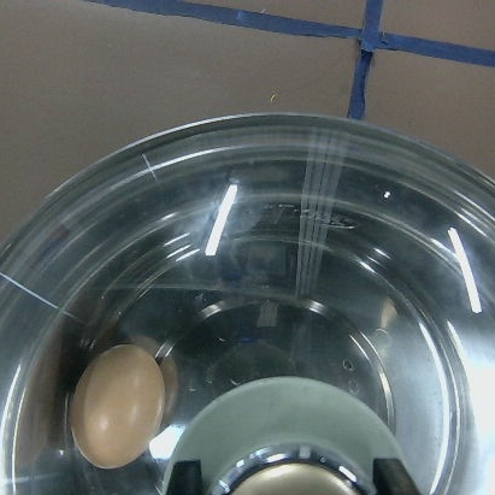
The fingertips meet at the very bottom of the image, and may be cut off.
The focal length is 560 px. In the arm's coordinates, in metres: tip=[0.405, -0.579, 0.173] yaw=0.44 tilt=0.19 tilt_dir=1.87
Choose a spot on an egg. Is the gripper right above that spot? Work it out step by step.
Egg: at (117, 404)
Going straight down, the gripper lands at: (285, 490)
Offset right in the picture ≈ -0.068 m
Offset up in the picture ≈ 0.013 m
Picture right, in the arm's axes = (cos(yaw), sin(yaw)) = (cos(0.44), sin(0.44)) = (0.905, 0.426)
Picture up, in the arm's axes = (-sin(yaw), cos(yaw)) = (-0.426, 0.905)
Move = offset right × picture right + offset up × picture up = -0.068 × (0.905, 0.426) + 0.013 × (-0.426, 0.905) = (-0.067, -0.017) m
Target = tip + move = (0.405, -0.579) + (-0.067, -0.017) = (0.338, -0.596) m
Distance to move = √((-0.067)² + (-0.017)²) = 0.069 m
Lined up (within 0.02 m)? 0.069 ≥ 0.02, so no
